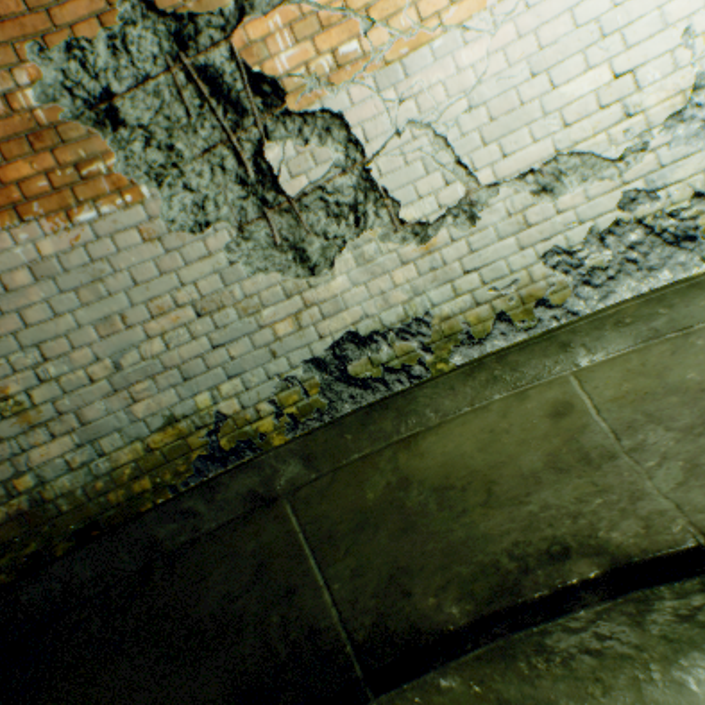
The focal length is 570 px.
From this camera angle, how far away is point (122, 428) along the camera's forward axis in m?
3.10

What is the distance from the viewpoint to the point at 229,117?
324cm

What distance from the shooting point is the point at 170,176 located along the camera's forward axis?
3218 mm

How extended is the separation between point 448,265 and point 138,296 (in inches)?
66.2

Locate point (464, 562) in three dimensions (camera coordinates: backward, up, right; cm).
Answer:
(-222, -86, 46)

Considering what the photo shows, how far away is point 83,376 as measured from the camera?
121 inches

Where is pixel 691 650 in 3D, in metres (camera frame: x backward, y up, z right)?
(-1.48, -0.85, 0.96)

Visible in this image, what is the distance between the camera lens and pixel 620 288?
3.08 metres

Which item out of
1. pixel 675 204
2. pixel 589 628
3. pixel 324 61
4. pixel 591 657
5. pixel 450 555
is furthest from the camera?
pixel 324 61

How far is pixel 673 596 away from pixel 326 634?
4.12ft

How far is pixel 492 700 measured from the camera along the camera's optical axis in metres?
1.60

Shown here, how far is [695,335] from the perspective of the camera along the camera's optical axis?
2797 mm

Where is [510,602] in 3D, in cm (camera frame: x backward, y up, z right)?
(-186, -87, 55)

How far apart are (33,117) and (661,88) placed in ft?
9.88

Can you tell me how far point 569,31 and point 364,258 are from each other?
142 cm

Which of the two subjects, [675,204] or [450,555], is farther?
[675,204]

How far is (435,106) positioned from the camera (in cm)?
315

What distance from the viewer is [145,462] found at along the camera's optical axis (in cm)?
312

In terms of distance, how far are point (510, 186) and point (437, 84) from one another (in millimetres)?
624

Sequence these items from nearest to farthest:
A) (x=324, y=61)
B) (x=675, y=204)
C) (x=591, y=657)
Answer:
(x=591, y=657)
(x=675, y=204)
(x=324, y=61)

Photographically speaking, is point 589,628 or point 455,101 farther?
point 455,101

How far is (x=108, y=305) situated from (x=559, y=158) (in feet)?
8.02
